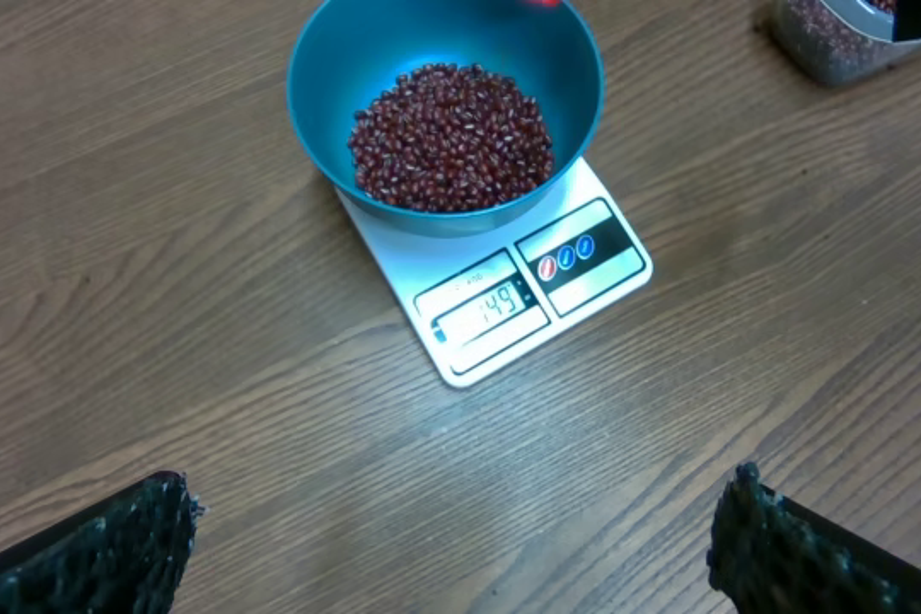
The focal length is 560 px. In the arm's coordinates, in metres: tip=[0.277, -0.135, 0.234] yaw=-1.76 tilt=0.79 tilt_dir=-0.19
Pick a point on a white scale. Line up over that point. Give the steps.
White scale: pixel (572, 256)
Spot straight below the gripper: (457, 503)
Gap right in the picture: about 0.071 m
Gap up in the picture: about 0.149 m
Picture right, in the arm's axes = (cos(yaw), sin(yaw)) = (cos(-1.76), sin(-1.76)) = (-0.188, -0.982)
Picture up, in the arm's axes = (-sin(yaw), cos(yaw)) = (0.982, -0.188)
Move = gap right * picture right + gap up * picture up = 0.071 * (-0.188, -0.982) + 0.149 * (0.982, -0.188) = (0.133, -0.098) m
Goal = tip + move = (0.277, -0.135) + (0.133, -0.098) = (0.410, -0.233) m
Distance to move = sqrt(0.133^2 + (-0.098)^2) = 0.165 m
Lined up already (within 0.02 m)? 0.165 >= 0.02, so no
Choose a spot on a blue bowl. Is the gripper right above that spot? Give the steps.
Blue bowl: pixel (326, 86)
Spot straight below the gripper: (457, 503)
Gap right in the picture: about -0.080 m
Gap up in the picture: about 0.230 m
Picture right, in the arm's axes = (cos(yaw), sin(yaw)) = (cos(-1.76), sin(-1.76)) = (-0.188, -0.982)
Picture up, in the arm's axes = (-sin(yaw), cos(yaw)) = (0.982, -0.188)
Move = gap right * picture right + gap up * picture up = -0.080 * (-0.188, -0.982) + 0.230 * (0.982, -0.188) = (0.241, 0.035) m
Goal = tip + move = (0.277, -0.135) + (0.241, 0.035) = (0.518, -0.100) m
Distance to move = sqrt(0.241^2 + 0.035^2) = 0.244 m
Lined up (within 0.02 m)? 0.244 >= 0.02, so no
